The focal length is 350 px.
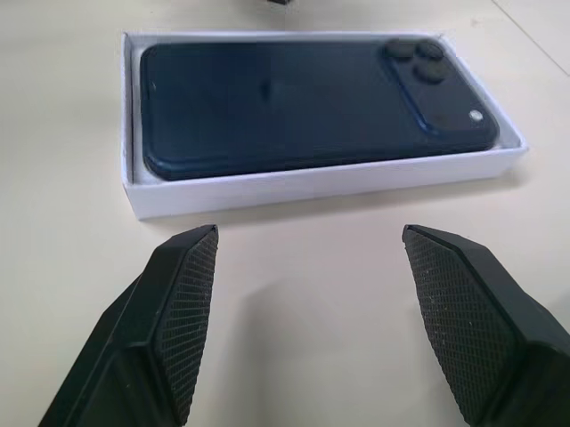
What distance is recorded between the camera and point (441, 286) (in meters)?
0.081

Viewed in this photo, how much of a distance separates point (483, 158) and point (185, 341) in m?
0.157

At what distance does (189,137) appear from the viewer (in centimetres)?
13.8

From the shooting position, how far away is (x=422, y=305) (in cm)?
9.3

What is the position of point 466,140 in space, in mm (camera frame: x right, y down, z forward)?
(88, -34, 164)

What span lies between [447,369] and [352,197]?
0.308 feet

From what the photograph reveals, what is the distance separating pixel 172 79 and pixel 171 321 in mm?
125

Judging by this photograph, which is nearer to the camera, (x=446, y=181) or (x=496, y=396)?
(x=496, y=396)

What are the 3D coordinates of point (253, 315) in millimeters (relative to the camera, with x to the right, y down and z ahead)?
(-9, 36, 123)

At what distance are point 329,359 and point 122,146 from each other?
0.354 ft

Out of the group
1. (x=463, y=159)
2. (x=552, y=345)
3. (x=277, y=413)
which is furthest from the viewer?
(x=463, y=159)

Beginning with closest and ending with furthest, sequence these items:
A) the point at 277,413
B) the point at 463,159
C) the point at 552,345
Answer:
the point at 552,345, the point at 277,413, the point at 463,159

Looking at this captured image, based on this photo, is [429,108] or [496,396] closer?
[496,396]

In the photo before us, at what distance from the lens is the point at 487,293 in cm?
6.4

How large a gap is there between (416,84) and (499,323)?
0.150 m

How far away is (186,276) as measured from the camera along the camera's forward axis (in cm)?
7.2

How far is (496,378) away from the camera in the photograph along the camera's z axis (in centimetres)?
6.1

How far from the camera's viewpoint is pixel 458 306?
0.240 ft

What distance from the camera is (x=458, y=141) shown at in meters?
0.163

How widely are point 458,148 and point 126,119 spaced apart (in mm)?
148

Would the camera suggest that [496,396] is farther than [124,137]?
No

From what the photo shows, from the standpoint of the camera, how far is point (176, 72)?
0.158 metres

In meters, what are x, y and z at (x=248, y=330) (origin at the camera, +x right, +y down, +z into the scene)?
(-0.011, 0.040, 0.119)
